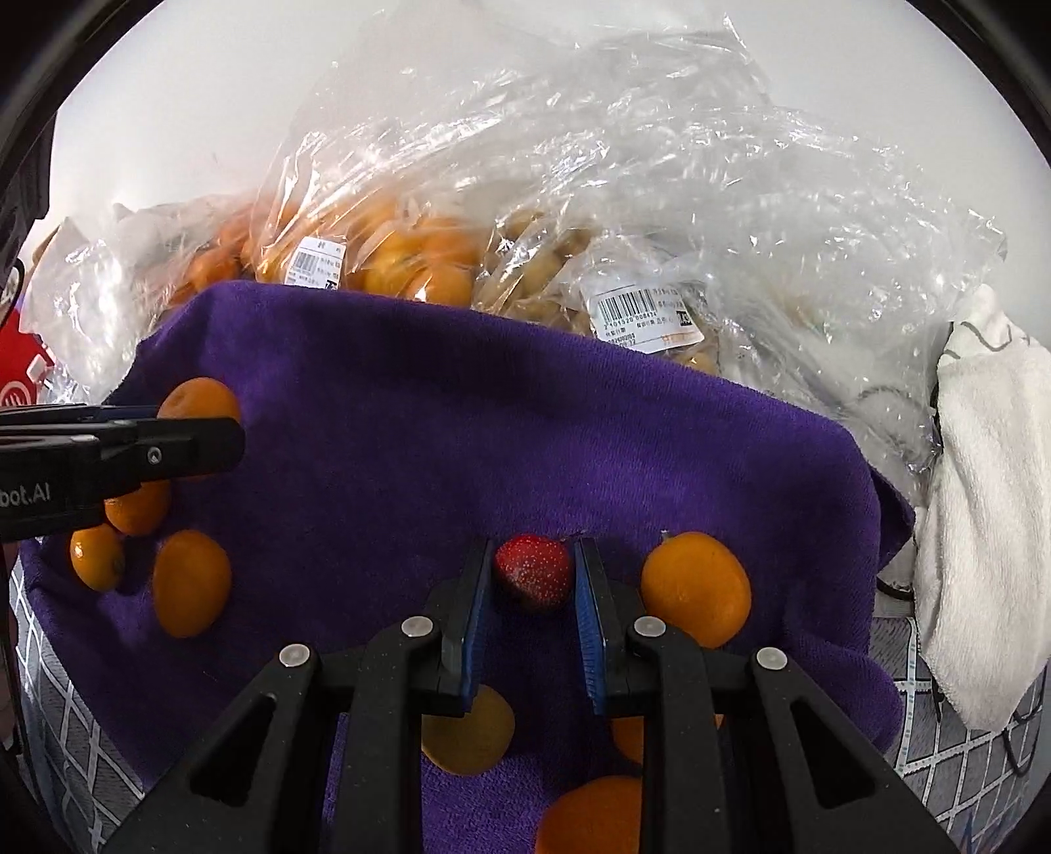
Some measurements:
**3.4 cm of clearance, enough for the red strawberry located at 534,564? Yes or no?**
Yes

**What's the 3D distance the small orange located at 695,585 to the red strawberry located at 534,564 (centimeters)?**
Roughly 4.5 cm

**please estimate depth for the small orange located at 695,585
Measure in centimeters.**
Roughly 9.9 cm

